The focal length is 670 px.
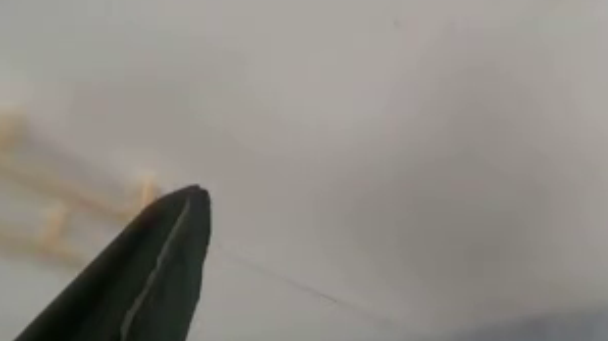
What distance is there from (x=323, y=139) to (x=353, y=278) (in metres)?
0.214

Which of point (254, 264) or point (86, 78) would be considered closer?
point (86, 78)

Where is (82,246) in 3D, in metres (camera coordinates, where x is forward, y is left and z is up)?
(0.456, 0.140, -0.050)

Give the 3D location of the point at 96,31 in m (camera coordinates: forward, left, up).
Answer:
(0.270, 0.076, 0.051)

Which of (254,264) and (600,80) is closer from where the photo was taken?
(600,80)

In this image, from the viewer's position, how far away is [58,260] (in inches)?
18.79

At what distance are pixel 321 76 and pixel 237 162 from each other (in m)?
0.085

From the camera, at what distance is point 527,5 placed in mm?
253

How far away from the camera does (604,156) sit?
356 millimetres

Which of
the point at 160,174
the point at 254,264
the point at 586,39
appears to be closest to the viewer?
the point at 586,39

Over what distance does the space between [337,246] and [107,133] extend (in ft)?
0.613

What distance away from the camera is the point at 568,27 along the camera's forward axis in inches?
10.39

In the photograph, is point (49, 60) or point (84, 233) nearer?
point (49, 60)

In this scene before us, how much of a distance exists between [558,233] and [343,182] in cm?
17.7

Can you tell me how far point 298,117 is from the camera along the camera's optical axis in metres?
0.322

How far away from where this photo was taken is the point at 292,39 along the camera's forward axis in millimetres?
274

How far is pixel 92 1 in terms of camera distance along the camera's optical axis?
256mm

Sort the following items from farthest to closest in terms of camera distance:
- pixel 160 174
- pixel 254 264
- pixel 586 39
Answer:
1. pixel 254 264
2. pixel 160 174
3. pixel 586 39

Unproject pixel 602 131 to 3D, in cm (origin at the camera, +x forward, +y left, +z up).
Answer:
(33.2, -15.6, 2.1)

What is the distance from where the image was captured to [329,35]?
27.0 centimetres

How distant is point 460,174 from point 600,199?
0.350 ft

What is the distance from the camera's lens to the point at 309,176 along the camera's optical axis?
374 millimetres

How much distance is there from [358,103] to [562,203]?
0.583 feet
